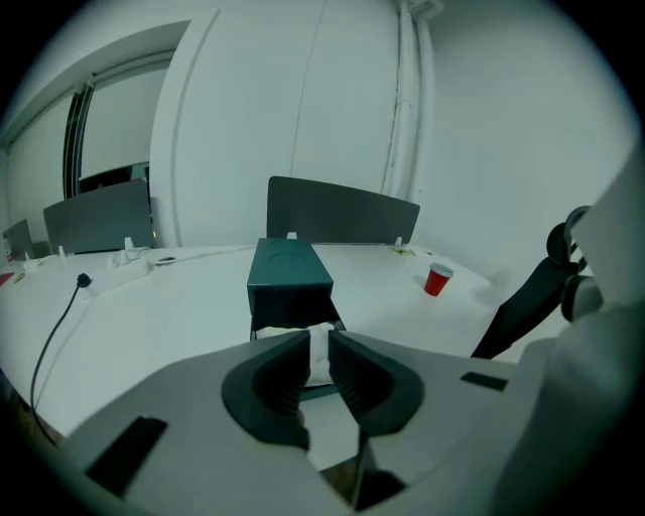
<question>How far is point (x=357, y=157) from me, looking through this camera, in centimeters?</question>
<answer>Approximately 64.8 cm.</answer>
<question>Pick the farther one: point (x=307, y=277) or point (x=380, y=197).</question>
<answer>Point (x=380, y=197) lies farther out.</answer>
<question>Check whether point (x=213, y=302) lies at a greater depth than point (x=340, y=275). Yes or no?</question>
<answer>No</answer>
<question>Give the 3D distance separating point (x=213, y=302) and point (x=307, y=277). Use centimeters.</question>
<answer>20.0 cm</answer>
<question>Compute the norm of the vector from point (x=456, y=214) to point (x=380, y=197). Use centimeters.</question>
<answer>Best guess: 52.8 cm.</answer>
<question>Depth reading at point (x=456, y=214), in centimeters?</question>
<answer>Around 70.9 cm.</answer>
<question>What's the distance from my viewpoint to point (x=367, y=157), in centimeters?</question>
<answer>Point (x=367, y=157) sits about 66.5 cm away.</answer>
